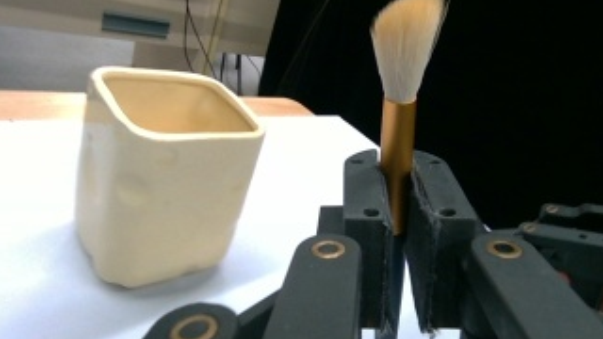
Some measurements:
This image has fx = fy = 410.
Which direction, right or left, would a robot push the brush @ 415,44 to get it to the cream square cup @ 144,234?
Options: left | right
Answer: left
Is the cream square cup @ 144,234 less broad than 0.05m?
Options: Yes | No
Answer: No
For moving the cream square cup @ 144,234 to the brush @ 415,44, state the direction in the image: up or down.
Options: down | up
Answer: up
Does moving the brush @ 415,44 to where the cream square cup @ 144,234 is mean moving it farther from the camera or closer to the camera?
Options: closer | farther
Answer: farther
